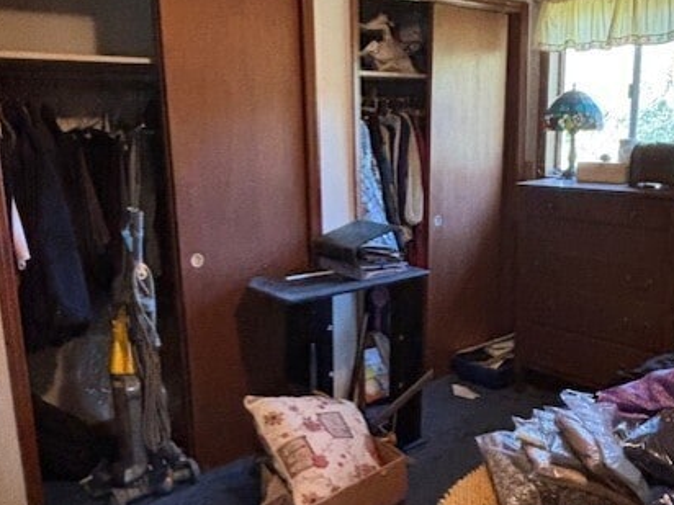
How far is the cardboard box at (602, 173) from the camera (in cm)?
324.0
